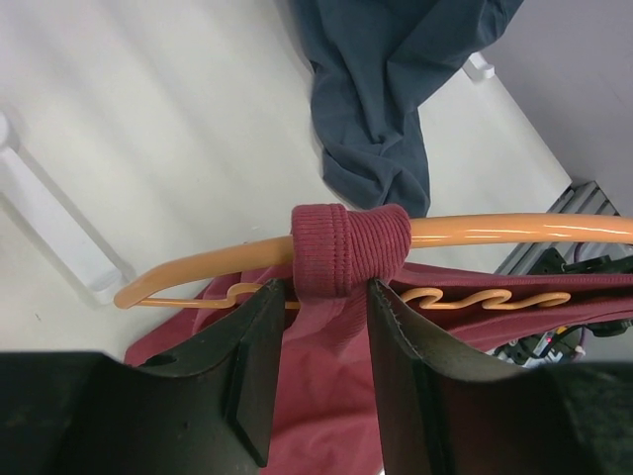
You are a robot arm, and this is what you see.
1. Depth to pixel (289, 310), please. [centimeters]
16.1 centimeters
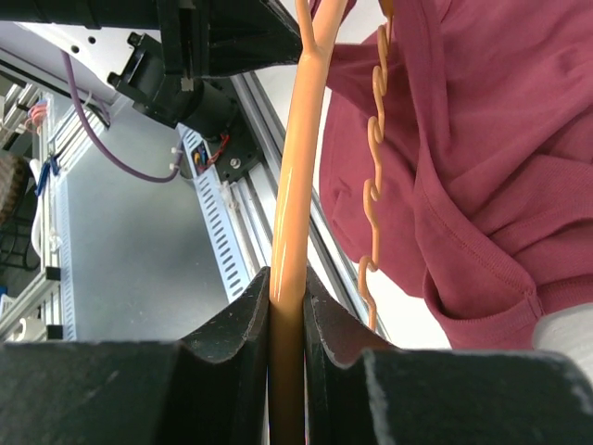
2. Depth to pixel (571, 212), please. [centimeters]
22.6 centimeters
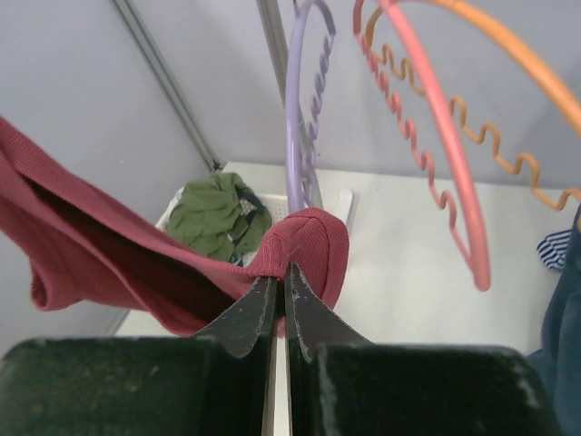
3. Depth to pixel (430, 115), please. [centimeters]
68.7 centimeters
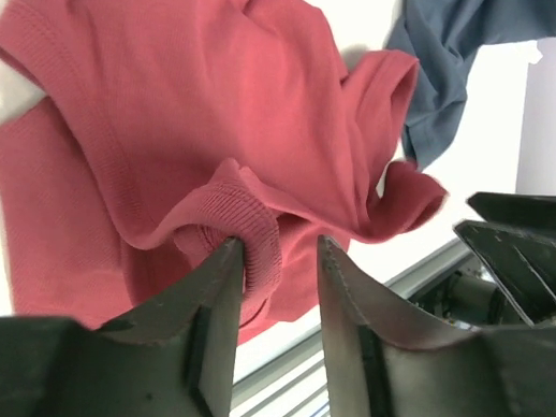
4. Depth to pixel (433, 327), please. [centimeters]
7.2 centimeters
